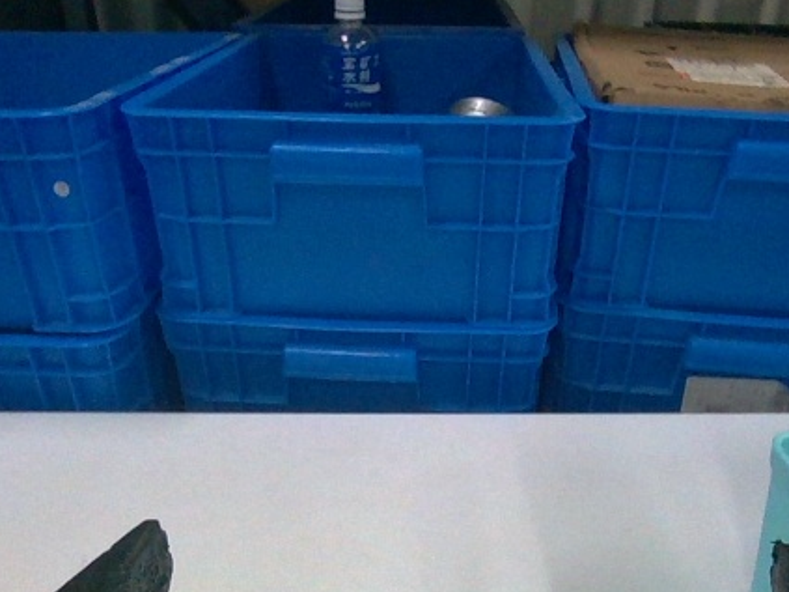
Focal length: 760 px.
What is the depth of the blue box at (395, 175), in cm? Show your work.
Actual span ≈ 29.2 cm
Edges: (147, 173), (563, 178)
Span in pixels = √((563 - 147)² + (178 - 173)²) = 416 px
Depth = focal length · actual span / span in pixels = 760 · 29.2 / 416 = 53.3 cm
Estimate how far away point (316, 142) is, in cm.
50.6
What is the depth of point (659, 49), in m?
0.779
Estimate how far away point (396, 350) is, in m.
0.586
